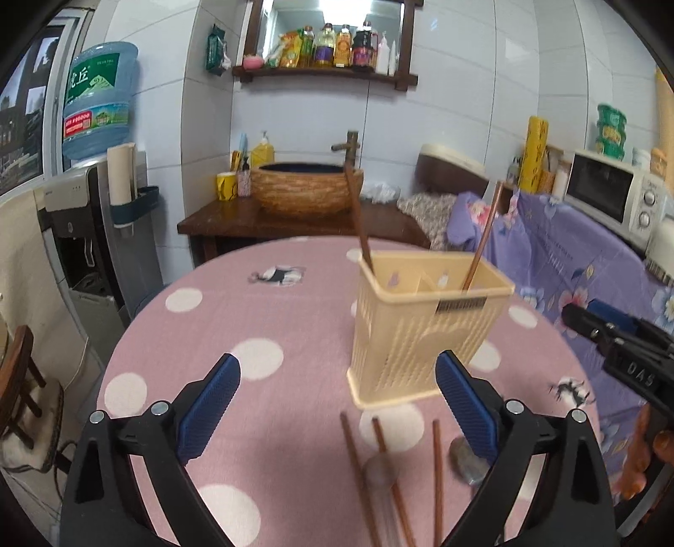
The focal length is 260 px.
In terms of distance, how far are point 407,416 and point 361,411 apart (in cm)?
5.2

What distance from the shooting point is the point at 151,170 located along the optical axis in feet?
2.120

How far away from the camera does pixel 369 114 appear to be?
0.914 meters

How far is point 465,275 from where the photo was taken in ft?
0.855

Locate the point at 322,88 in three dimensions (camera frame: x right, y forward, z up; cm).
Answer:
(-6.6, 85.3, 80.8)

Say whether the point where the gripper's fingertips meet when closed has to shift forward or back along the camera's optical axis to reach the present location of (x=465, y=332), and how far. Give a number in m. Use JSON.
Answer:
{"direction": "forward", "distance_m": 0.085}

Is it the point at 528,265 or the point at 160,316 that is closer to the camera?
the point at 160,316

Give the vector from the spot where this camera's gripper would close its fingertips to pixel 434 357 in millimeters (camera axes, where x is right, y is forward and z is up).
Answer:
(93, 98, -37)

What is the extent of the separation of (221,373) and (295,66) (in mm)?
1085

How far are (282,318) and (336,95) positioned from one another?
3.183ft

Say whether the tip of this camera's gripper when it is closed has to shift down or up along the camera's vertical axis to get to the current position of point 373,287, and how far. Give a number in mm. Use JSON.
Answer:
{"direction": "up", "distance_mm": 31}

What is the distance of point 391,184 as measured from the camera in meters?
1.078

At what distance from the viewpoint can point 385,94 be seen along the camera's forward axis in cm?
86.2

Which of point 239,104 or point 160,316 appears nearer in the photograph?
point 160,316

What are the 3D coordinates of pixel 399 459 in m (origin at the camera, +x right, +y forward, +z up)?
(0.060, 0.205, -0.174)

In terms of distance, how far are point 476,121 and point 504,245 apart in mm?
671

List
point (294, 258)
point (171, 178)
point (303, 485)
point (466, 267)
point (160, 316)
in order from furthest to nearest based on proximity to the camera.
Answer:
point (171, 178)
point (294, 258)
point (160, 316)
point (466, 267)
point (303, 485)

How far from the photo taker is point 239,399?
0.250 m

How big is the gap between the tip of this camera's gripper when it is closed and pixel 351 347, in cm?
21.5

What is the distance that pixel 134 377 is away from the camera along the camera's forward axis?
0.239 metres

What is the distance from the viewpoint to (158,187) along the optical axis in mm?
641

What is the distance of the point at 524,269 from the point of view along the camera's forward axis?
75.3 cm

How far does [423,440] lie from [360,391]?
8.9cm

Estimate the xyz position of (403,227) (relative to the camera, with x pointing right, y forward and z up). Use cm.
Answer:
(20.9, 79.5, 17.6)

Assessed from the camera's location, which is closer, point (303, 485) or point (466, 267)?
point (303, 485)

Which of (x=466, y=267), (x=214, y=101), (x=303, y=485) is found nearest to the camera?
(x=303, y=485)

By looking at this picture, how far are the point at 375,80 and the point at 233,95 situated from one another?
0.614m
